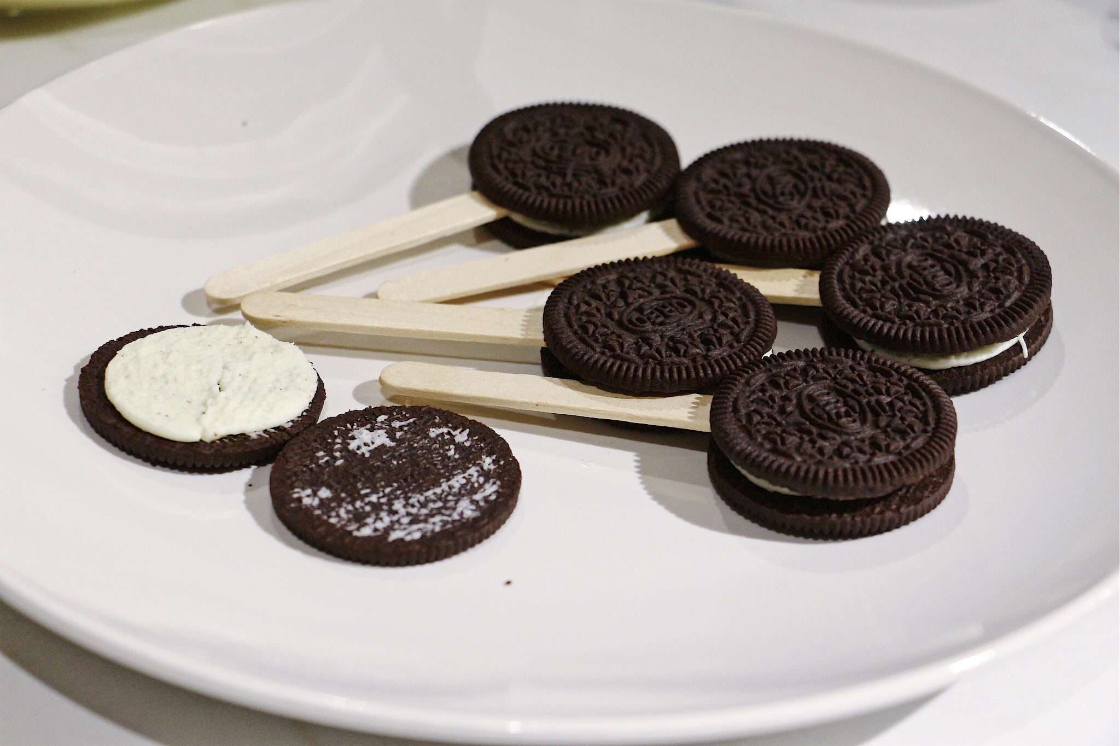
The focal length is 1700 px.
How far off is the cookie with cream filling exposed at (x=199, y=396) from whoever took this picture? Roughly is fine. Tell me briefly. Roughly 0.31 m.
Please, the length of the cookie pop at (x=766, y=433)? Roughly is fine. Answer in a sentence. I'd put the cookie pop at (x=766, y=433) at 0.10 m.
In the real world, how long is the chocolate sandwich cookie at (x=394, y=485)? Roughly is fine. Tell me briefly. Approximately 0.04 m.
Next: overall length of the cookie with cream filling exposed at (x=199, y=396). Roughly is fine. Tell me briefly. Somewhere around 0.05 m.
